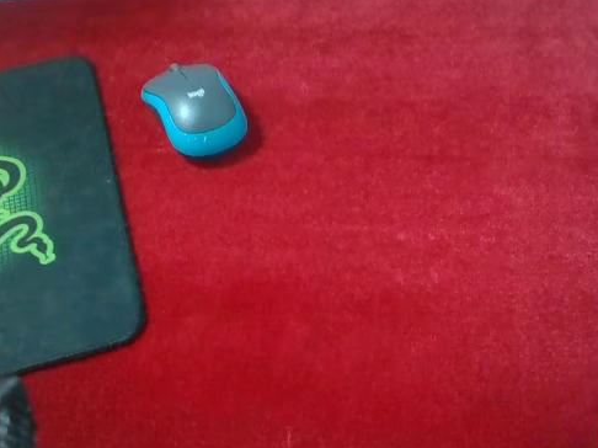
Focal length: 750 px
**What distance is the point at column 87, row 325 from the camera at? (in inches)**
roughly 15.7 inches

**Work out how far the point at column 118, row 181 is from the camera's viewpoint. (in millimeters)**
roughly 465 millimeters

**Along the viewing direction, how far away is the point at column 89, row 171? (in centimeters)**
roughly 46.9 centimeters

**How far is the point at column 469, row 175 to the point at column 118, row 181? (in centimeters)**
roughly 21.4 centimeters

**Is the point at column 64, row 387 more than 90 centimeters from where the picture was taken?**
no

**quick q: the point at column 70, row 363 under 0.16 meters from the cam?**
no

